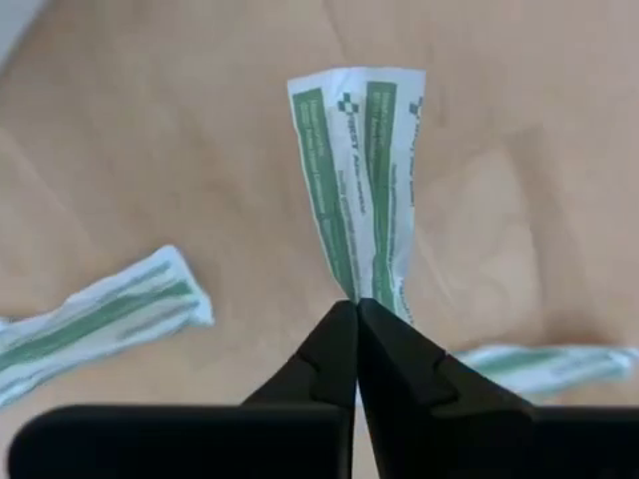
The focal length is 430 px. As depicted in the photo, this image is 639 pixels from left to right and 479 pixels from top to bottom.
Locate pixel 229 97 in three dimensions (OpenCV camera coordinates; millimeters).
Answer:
(-25, -39, 119)

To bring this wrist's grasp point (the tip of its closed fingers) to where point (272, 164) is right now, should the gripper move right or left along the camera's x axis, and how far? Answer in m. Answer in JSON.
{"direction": "left", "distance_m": 0.022}

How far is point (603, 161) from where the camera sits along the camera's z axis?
0.15m

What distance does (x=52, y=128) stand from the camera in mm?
116

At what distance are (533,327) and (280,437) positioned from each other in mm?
160

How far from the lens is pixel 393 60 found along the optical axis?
0.12m

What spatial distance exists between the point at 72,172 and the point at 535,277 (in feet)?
0.52

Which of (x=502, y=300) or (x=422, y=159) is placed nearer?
(x=422, y=159)

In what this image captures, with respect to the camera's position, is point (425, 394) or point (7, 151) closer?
point (425, 394)

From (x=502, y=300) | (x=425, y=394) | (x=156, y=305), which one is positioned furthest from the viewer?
(x=502, y=300)

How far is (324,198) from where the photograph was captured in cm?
12.3

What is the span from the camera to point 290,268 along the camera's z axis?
0.460ft

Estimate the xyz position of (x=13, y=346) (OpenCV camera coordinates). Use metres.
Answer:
(-0.098, 0.034, 0.135)

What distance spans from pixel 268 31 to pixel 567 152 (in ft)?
0.35

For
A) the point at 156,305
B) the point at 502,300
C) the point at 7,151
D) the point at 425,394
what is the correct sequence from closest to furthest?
the point at 425,394
the point at 7,151
the point at 156,305
the point at 502,300

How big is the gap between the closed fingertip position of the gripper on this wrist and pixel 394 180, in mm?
42

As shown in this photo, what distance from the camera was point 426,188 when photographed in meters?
0.14

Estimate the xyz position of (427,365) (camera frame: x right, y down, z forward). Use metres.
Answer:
(0.017, 0.020, 0.069)

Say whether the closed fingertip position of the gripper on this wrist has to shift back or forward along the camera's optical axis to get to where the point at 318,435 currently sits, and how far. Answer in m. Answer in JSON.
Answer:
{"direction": "back", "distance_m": 0.074}

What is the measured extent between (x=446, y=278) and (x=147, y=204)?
0.10 m

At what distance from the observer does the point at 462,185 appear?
143 millimetres

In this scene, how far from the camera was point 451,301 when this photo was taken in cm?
15.9

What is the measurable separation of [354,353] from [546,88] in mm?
113

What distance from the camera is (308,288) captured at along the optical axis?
0.471 feet

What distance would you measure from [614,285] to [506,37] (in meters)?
0.10

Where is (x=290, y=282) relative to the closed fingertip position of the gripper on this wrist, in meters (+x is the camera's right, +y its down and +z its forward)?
(-0.018, -0.005, 0.033)

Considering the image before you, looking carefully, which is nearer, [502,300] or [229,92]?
[229,92]
